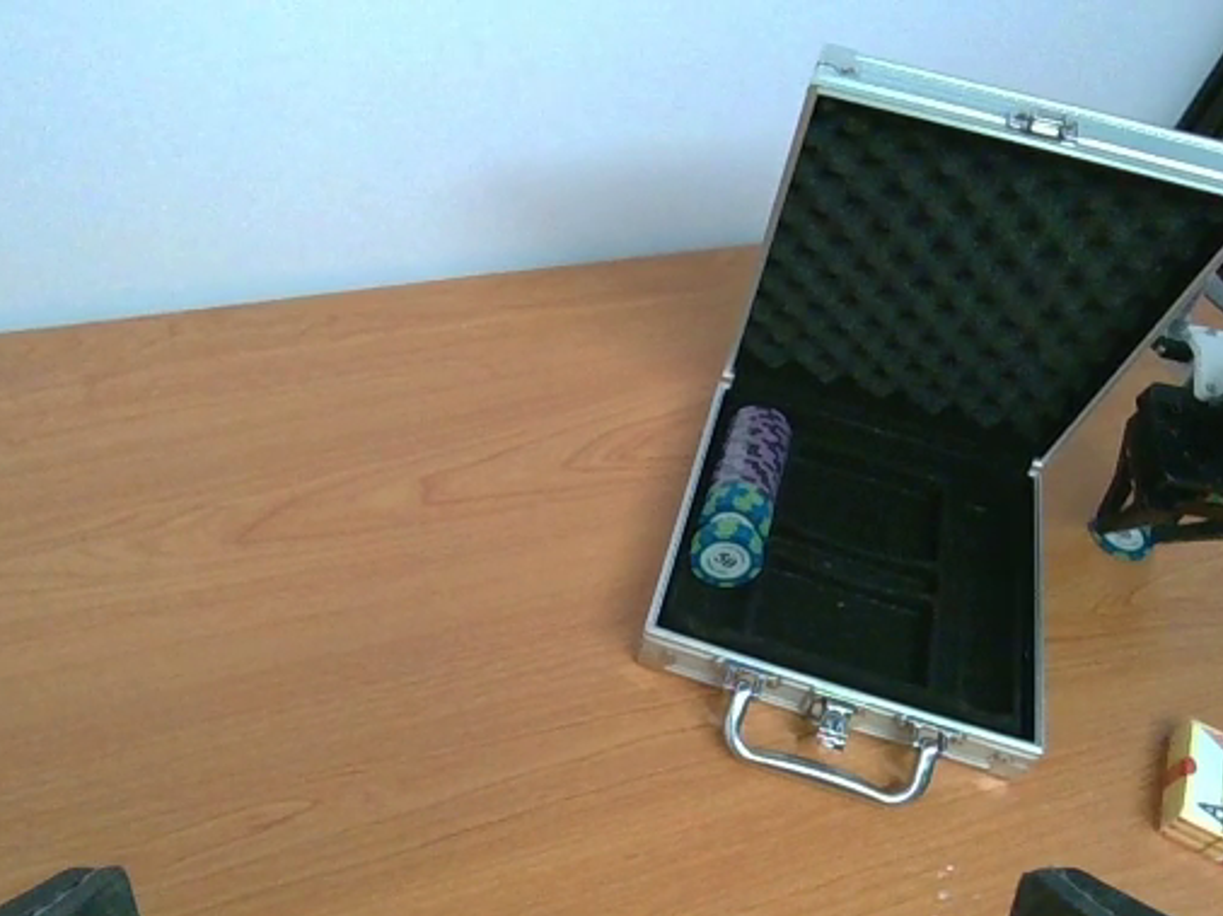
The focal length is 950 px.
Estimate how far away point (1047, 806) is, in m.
0.477
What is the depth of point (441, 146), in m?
0.610
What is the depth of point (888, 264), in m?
0.486
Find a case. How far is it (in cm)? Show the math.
Location: (980, 247)
Edges: (841, 788), (1052, 104)
Span in the image = √((1052 - 841)² + (788 - 104)²) = 716 px
Actual span ≈ 32.2 cm
Distance = focal length · actual span / span in the image = 950 · 32.2 / 716 = 42.7 cm
